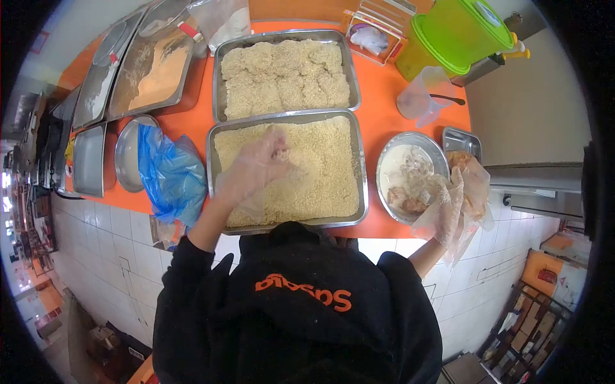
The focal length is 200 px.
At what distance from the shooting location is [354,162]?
46.8 cm

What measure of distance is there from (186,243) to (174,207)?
12.4cm

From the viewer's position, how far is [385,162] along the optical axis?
472mm

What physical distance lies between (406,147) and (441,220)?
225mm

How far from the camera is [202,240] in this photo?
0.984 ft

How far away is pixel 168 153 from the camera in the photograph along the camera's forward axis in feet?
1.26

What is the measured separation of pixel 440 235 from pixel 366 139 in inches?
13.03

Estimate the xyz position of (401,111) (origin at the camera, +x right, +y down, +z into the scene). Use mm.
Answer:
(298, -226, 467)

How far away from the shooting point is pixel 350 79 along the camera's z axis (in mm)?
452

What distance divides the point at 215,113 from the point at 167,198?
24.6 centimetres

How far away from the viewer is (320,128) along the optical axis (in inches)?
18.89

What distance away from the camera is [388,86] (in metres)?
0.48

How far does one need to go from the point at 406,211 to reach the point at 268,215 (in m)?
0.37

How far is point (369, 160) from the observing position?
533 millimetres

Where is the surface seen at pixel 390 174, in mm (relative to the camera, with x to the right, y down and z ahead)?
(247, -44, 473)

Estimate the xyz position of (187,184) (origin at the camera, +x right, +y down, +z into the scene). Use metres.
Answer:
(-0.279, -0.017, 0.452)

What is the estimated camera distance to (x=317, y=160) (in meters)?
0.48

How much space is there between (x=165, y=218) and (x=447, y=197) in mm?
624
